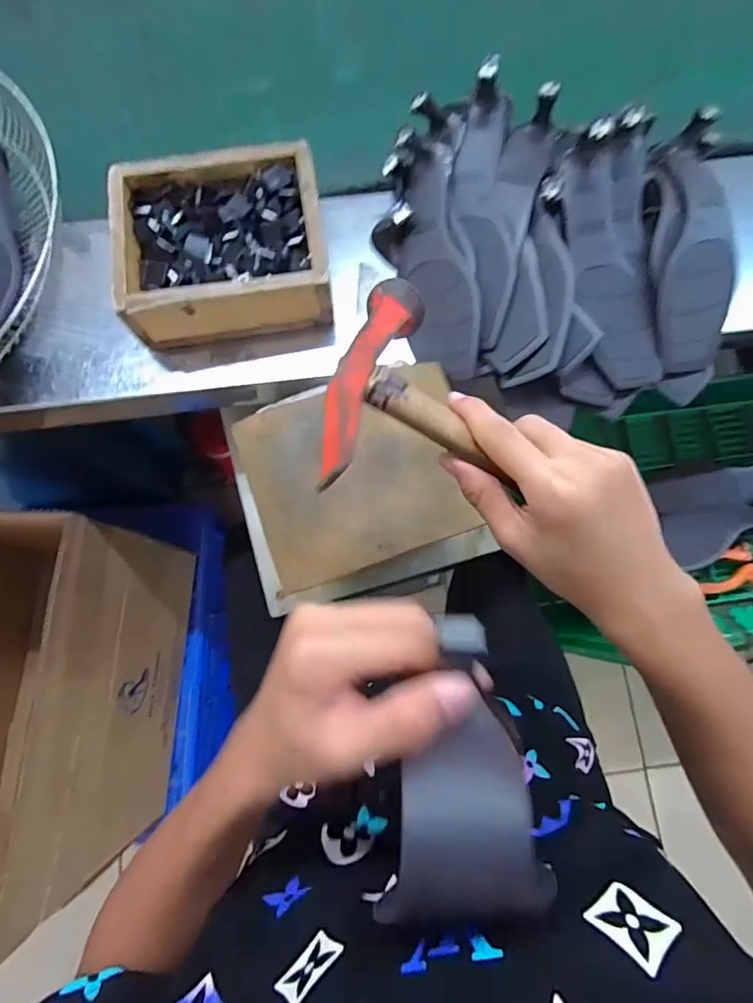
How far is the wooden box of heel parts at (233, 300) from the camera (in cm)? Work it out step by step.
Endpoints: (112, 260), (323, 232)
Actual span ~ 19.6 cm
Span in pixels = sqrt((323 - 112)**2 + (260 - 232)**2) = 213 px
Focal length ~ 480 px
Depth = focal length * actual span / span in pixels = 480 * 19.6 / 213 = 44.2 cm
